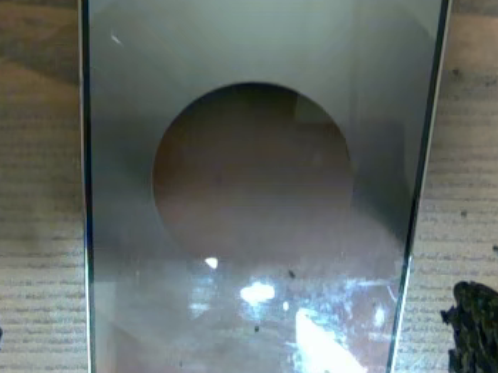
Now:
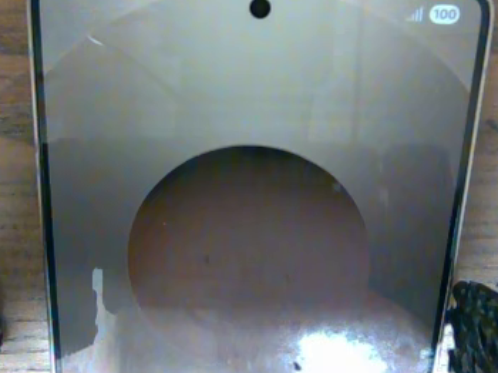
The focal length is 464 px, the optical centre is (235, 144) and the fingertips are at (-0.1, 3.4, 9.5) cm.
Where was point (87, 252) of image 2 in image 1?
[118, 178]
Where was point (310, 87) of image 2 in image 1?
[306, 35]
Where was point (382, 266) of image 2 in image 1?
[364, 193]
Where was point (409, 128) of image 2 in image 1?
[385, 72]
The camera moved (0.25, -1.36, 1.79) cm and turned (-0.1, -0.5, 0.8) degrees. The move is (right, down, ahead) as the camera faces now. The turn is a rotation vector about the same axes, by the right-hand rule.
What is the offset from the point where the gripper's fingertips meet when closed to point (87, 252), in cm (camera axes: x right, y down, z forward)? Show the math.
In image 1: (118, 178)
Lens distortion: small
With the camera's turn undone = (118, 178) rotated by (0.1, 0.5, -0.8) degrees = (123, 179)
Shift in y = 179 − 252 = -73 px
Pixels from centre = 179 − 144 = 35 px
Depth = (focal length × move down − pixels from centre × move ahead) ÷ shift = (464 × (-1.36) − 35 × 1.79) ÷ (-73) = (-631.04 − 62.65) ÷ (-73) = -693.69 ÷ (-73) = 9.5 cm
Right of the camera = (x − centre x) × depth ÷ focal length = (87 − 235) × 9.5 ÷ 464 = -3.0 cm
Down from the camera = (y − centre y) × depth ÷ focal length = (252 − 144) × 9.5 ÷ 464 = 2.2 cm
Offset = (right, down, depth) − fingertips = (-3.0, 2.2, 9.5) − (-0.1, 3.4, 9.5) = (-2.9, -1.2, 0.0) cm
Between the fingers? maybe
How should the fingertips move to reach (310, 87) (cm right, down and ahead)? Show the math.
In image 1: (306, 35)
Lens distortion: small
With the camera's turn undone = (306, 35) rotated by (0.1, 0.5, -0.8) degrees = (309, 33)
Shift in y = 33 − 87 = -54 px
Pixels from centre = 33 − 144 = -111 px
Depth = (focal length × move down − pixels from centre × move ahead) ÷ shift = (464 × (-1.36) − (-111) × 1.79) ÷ (-54) = (-631.04 − (-198.69)) ÷ (-54) = -432.35 ÷ (-54) = 8.0 cm
Right of the camera = (x − centre x) × depth ÷ focal length = (310 − 235) × 8.0 ÷ 464 = 1.3 cm
Down from the camera = (y − centre y) × depth ÷ focal length = (87 − 144) × 8.0 ÷ 464 = -1.0 cm
Offset = (right, down, depth) − fingertips = (1.3, -1.0, 8.0) − (-0.1, 3.4, 9.5) = (1.4, -4.4, -1.5) cm
Between the fingers? no
